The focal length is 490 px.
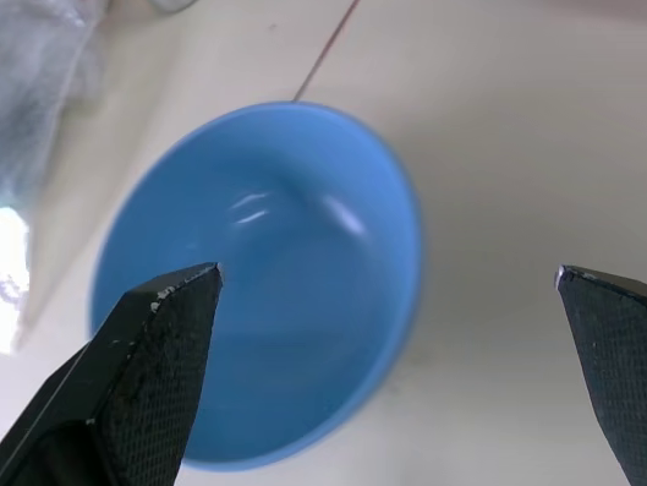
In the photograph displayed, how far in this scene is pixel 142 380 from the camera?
0.07 metres

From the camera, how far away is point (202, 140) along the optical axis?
20.3 centimetres

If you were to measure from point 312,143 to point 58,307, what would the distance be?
199 mm

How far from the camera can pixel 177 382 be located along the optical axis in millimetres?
78

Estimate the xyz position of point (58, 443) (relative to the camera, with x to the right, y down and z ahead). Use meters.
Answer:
(-0.031, 0.023, 0.056)

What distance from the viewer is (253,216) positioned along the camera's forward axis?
0.712 feet

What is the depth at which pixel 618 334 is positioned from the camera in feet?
0.26

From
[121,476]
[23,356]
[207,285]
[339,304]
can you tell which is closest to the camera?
[121,476]

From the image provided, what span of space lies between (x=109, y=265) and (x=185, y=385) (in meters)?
0.14

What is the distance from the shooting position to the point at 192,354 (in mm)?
85

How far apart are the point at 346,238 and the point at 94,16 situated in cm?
27.2

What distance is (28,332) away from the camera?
0.29m

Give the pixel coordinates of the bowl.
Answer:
[257,279]

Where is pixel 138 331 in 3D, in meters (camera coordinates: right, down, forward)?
(-0.025, 0.012, 0.068)

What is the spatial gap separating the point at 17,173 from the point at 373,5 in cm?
25.0

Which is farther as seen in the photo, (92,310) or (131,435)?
(92,310)

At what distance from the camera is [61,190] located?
317mm

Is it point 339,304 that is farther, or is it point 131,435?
point 339,304
